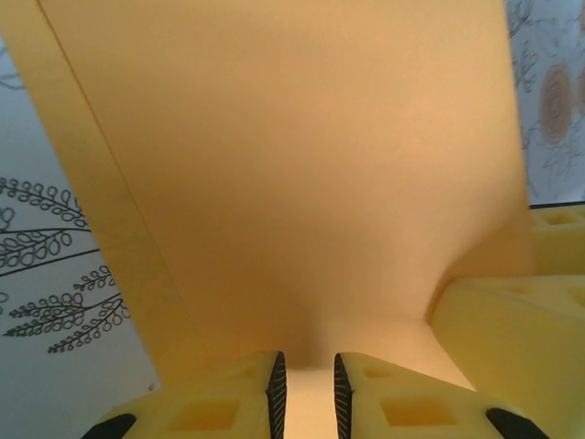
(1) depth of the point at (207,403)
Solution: 6.9 cm, roughly.
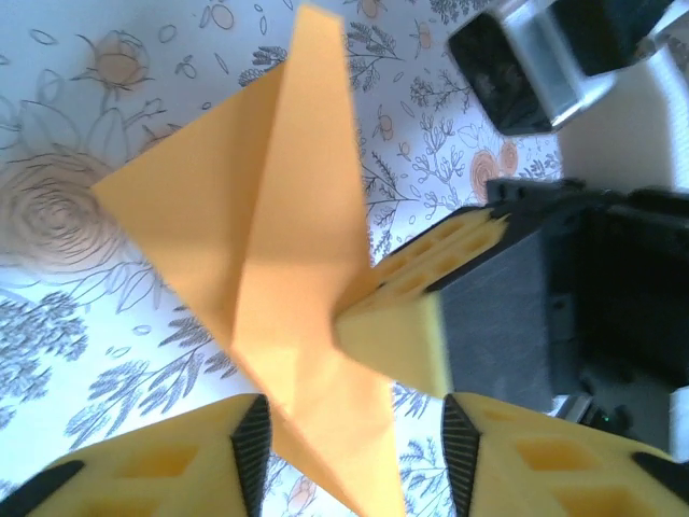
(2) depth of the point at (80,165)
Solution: 13.6 cm, roughly.
